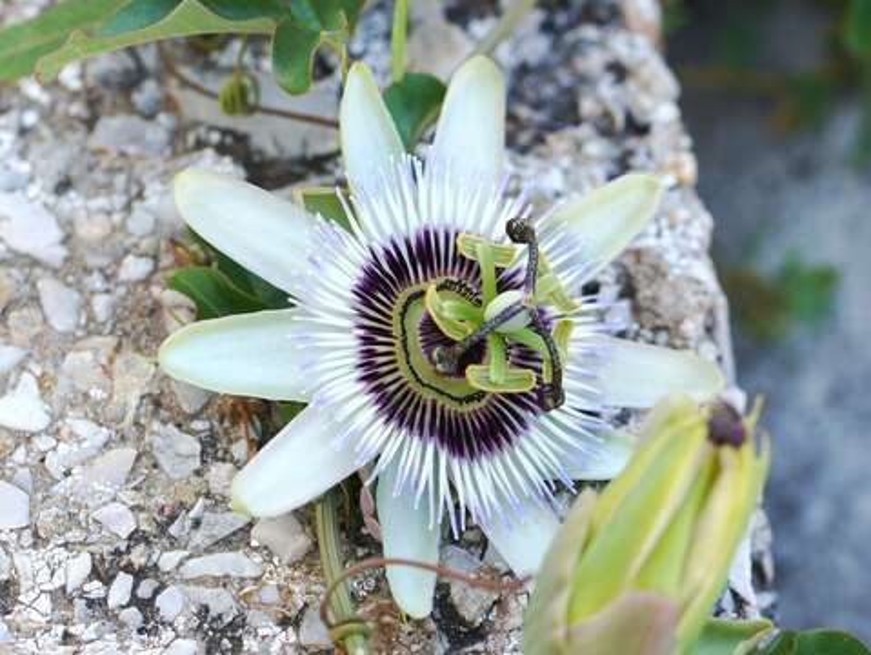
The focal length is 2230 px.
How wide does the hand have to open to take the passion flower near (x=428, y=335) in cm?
8.0 cm
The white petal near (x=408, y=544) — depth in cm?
33.3 cm
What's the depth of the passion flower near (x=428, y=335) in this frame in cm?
34.8 cm
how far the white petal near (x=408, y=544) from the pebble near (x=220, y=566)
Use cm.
3.1 cm
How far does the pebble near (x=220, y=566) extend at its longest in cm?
1.2 cm
